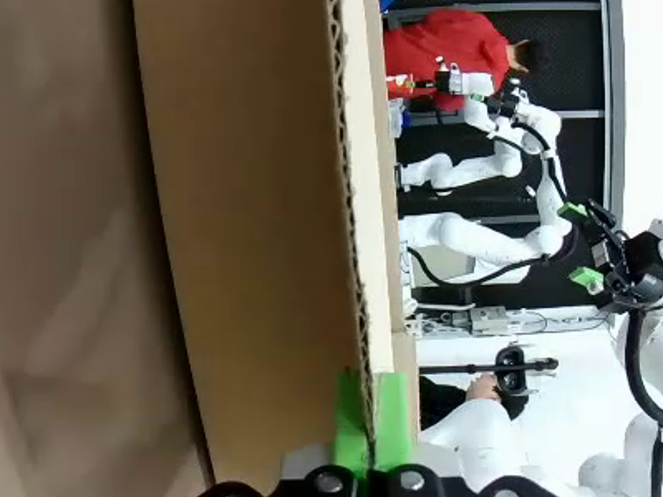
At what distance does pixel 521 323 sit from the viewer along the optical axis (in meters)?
5.141

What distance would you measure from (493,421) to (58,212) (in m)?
0.908

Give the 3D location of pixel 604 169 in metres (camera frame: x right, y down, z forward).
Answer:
(2.196, -0.637, 4.482)

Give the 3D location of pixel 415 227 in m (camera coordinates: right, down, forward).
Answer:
(0.292, -0.072, 2.085)

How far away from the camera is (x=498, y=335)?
16.894ft

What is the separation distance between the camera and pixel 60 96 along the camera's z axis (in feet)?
0.614

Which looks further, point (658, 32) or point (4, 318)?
point (658, 32)

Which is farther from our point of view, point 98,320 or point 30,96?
point 98,320

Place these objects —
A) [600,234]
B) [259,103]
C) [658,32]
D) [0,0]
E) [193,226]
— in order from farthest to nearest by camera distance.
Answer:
[658,32] → [600,234] → [193,226] → [259,103] → [0,0]

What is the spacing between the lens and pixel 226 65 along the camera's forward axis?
7.53 inches

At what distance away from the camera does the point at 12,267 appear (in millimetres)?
162

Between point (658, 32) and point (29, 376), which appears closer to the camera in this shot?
point (29, 376)

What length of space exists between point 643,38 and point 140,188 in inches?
184.38

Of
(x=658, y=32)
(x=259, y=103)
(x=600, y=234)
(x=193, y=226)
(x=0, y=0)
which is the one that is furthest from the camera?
(x=658, y=32)

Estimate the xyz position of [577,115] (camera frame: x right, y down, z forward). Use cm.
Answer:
(193.4, -105.3, 438.5)

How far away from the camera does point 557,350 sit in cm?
485.4

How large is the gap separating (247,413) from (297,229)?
0.083 m

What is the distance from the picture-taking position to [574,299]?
5.199 meters

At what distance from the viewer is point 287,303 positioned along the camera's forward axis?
20.8 cm

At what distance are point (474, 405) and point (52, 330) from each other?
91.3 centimetres

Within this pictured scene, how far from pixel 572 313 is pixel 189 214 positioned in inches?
213.37

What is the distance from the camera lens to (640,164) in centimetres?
428.6

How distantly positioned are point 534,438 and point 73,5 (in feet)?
13.772
